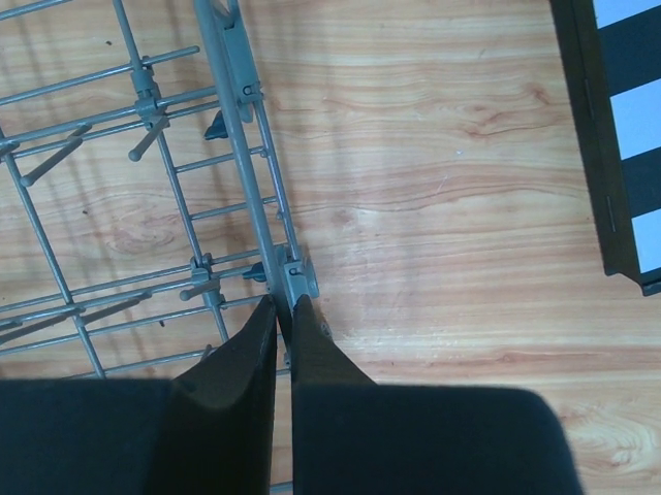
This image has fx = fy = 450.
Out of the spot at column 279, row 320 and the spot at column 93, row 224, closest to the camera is the spot at column 279, row 320.
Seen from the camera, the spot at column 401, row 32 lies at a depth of 10.4in.
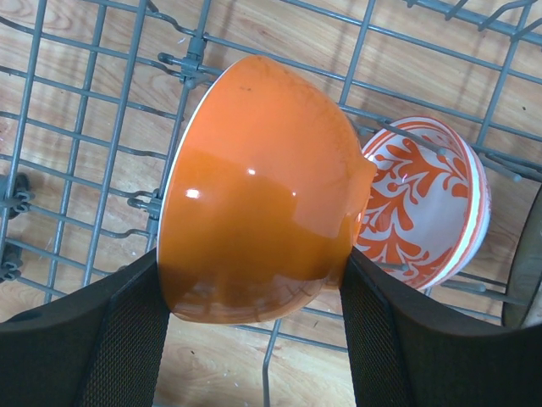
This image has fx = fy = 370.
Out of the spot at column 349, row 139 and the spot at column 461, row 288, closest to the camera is the spot at column 349, row 139.
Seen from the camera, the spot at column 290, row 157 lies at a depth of 4.4in.
